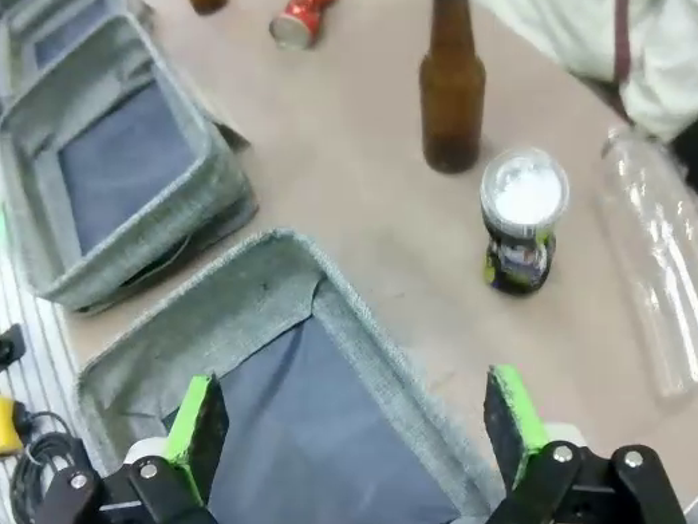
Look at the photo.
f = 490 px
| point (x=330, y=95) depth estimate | 20 in |
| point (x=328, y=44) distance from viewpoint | 21 in |
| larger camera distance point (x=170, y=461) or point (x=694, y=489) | Point (x=694, y=489) |
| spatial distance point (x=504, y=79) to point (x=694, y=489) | 17 in |
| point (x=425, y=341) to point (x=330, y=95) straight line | 11 in |
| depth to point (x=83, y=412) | 13 in |
